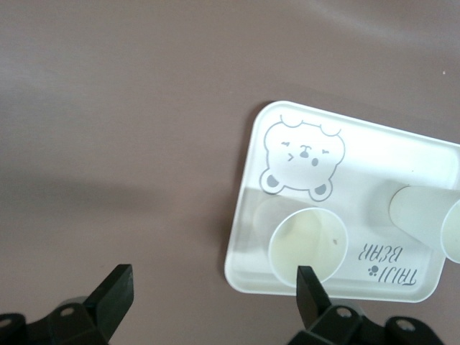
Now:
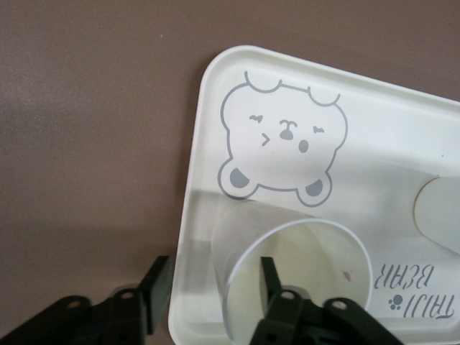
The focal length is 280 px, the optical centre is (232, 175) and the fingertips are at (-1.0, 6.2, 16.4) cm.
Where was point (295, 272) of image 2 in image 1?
[305, 243]
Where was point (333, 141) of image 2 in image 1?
[335, 159]
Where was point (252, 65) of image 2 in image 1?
[285, 110]
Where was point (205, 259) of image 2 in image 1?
[248, 230]
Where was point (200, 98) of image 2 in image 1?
[253, 132]
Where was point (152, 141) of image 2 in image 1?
[222, 156]
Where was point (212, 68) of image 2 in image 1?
[261, 114]
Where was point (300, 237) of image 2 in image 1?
[309, 220]
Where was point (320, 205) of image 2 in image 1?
[323, 200]
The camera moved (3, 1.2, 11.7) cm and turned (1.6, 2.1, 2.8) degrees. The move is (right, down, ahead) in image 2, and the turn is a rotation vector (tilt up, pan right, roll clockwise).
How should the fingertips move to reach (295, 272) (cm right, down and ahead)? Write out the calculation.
Match in image 1: (305, 243)
Lens distortion: small
Corrected for the turn = (305, 243) rotated by (-1.6, -2.1, -2.8) degrees = (298, 247)
Parallax in y = 247 − 272 = -25 px
Pixels from centre = 247 − 175 = 72 px
Depth = (focal length × move down − pixels from centre × move ahead) / parallax = (280 × 1.2 − 72 × 11.7) / (-25) = (336 − 842.4) / (-25) = -506.4 / (-25) = 20.3 cm
Right of the camera = (x − centre x) × depth / focal length = (295 − 232) × 20.3 / 280 = 4.6 cm
Down from the camera = (y − centre y) × depth / focal length = (272 − 175) × 20.3 / 280 = 7.0 cm
Offset = (right, down, depth) − fingertips = (4.6, 7.0, 20.3) − (-1.0, 6.2, 16.4) = (5.6, 0.8, 3.9) cm
Would closing now pinch that exact spot? no
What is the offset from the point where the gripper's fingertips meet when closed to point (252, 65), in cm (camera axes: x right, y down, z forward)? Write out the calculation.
Match in image 1: (285, 110)
Lens distortion: small
Corrected for the turn = (285, 110) rotated by (-1.6, -2.1, -2.8) degrees = (271, 116)
Parallax in y = 116 − 65 = 51 px
Pixels from centre = 116 − 175 = -59 px
Depth = (focal length × move down − pixels from centre × move ahead) / parallax = (280 × 1.2 − (-59) × 11.7) / 51 = (336 − (-690.3)) / 51 = 1026.3 / 51 = 20.1 cm
Right of the camera = (x − centre x) × depth / focal length = (252 − 232) × 20.1 / 280 = 1.4 cm
Down from the camera = (y − centre y) × depth / focal length = (65 − 175) × 20.1 / 280 = -7.9 cm
Offset = (right, down, depth) − fingertips = (1.4, -7.9, 20.1) − (-1.0, 6.2, 16.4) = (2.4, -14.1, 3.7) cm
Would closing now pinch that exact spot? no
